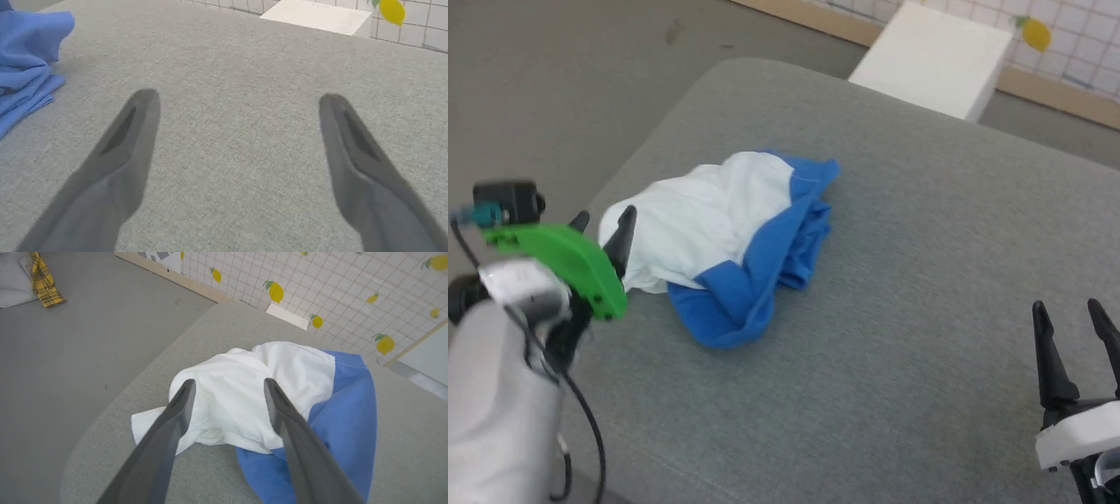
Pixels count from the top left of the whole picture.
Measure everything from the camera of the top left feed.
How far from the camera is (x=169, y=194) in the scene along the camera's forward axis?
238mm

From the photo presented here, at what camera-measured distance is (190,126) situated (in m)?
0.281

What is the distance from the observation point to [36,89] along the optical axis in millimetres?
319

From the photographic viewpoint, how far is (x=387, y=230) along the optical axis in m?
0.074

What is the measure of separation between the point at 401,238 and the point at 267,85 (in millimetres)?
243

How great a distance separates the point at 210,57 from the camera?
0.351m

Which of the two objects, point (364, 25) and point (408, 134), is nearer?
point (408, 134)

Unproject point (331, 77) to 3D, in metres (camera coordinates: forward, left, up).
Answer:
(0.310, -0.083, 0.037)

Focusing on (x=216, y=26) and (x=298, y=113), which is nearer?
(x=298, y=113)

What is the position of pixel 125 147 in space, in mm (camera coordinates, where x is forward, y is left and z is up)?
(90, 21, -5)

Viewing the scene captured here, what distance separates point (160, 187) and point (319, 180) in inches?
3.56

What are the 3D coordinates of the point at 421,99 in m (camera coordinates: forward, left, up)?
(0.280, -0.137, 0.018)

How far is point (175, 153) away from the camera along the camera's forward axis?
262 millimetres

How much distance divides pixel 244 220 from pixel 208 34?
219 millimetres

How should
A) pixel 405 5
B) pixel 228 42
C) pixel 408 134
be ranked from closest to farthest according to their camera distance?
pixel 408 134, pixel 228 42, pixel 405 5

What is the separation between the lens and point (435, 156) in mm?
238

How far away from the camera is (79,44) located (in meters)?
0.403

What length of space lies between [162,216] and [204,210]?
2.3 centimetres

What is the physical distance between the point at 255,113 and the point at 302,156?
0.053 metres

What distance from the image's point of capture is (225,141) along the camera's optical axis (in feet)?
0.871

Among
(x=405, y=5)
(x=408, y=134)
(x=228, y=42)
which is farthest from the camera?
(x=405, y=5)

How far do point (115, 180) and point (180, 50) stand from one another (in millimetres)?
295

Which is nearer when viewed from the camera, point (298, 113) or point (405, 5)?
point (298, 113)
